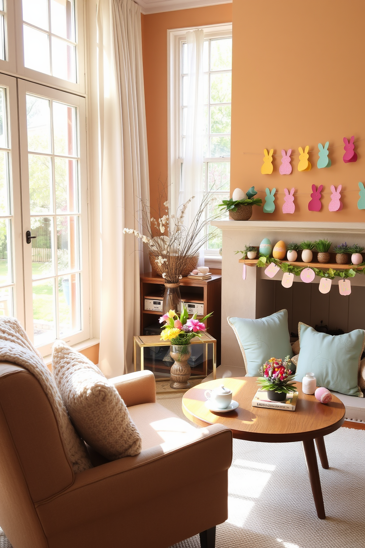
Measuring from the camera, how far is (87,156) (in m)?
3.67

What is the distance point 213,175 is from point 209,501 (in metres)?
2.92

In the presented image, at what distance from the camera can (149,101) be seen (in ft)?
13.7

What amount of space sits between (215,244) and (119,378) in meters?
2.10

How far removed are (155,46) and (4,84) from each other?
1.71 m

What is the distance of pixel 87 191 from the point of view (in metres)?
3.68

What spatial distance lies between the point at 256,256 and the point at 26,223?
1.62 metres

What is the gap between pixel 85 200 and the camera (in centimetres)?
366

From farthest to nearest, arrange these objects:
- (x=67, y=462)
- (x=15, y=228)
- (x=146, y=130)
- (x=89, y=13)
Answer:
(x=146, y=130), (x=89, y=13), (x=15, y=228), (x=67, y=462)

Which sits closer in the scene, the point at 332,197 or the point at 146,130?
the point at 332,197

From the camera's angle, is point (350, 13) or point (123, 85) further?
point (123, 85)

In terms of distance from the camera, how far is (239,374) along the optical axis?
354 centimetres

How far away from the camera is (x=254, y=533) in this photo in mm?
2006

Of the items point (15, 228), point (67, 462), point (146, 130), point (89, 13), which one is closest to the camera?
point (67, 462)

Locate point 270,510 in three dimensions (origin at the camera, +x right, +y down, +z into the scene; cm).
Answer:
(41, 108, 216)

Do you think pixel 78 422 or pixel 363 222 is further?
pixel 363 222

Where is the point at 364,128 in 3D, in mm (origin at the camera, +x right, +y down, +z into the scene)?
(1206, -964, 3131)

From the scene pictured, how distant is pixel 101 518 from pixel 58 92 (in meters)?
2.82

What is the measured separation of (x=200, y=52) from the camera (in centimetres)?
391

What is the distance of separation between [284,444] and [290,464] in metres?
0.23

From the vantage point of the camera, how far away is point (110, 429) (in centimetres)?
153

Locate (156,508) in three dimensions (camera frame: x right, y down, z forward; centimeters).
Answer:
(-9, 80, 161)

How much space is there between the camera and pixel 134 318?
12.9 ft
